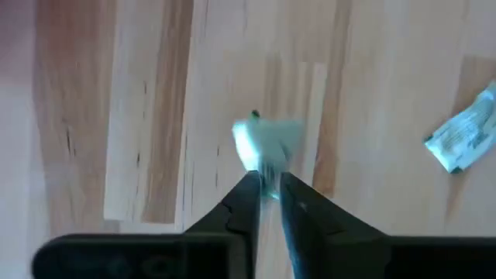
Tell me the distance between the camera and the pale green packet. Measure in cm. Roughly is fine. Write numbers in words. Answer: Seventeen centimetres.
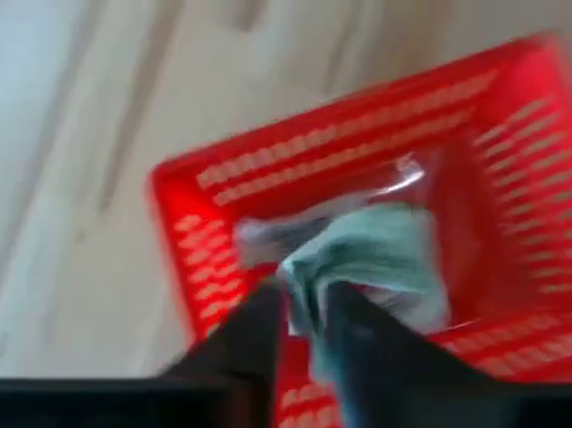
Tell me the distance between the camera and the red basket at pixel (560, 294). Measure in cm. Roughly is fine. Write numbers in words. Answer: Sixteen centimetres.
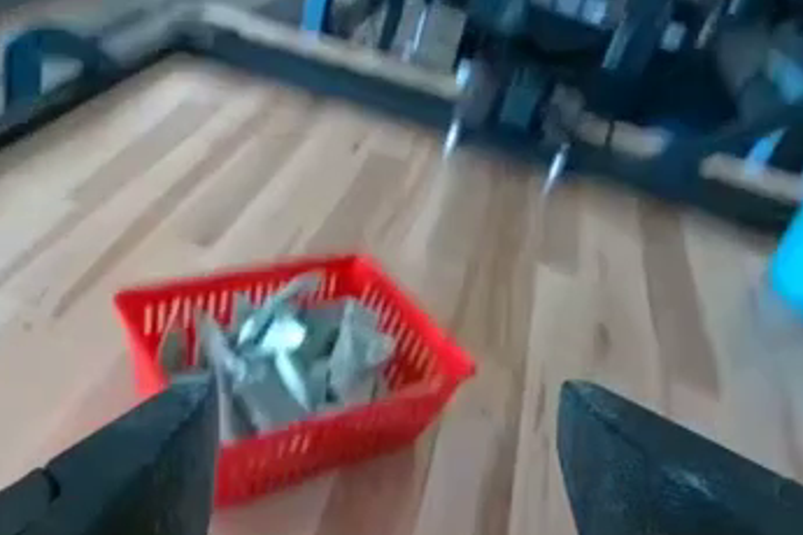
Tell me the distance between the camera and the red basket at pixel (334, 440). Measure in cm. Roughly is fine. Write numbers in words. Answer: Thirty-five centimetres.
